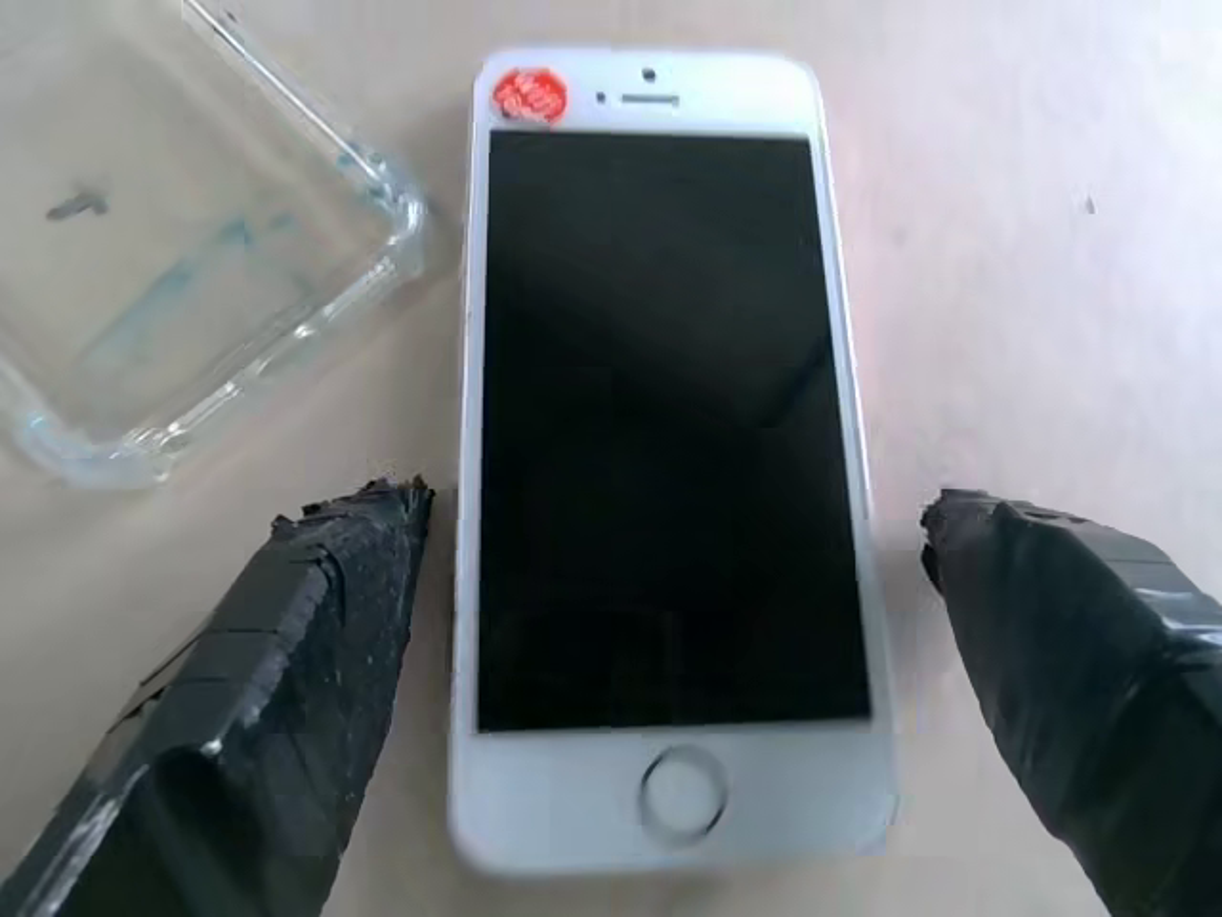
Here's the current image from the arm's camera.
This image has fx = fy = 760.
Prompt: Can you work out the 3D position of the home button relative to the camera? Please use x right, y down, z forward and give the numbers in cm.
Response: (0.9, 3.7, 8.5)

Prompt: quick one: x, y, z of the round red sticker from the camera in cm? axes x right, y down, z forward.
Response: (-1.1, -5.4, 11.1)

Prompt: xyz of the white smartphone relative to the camera, in cm, axes x right, y down, z forward.
Response: (0.8, 2.8, 8.8)

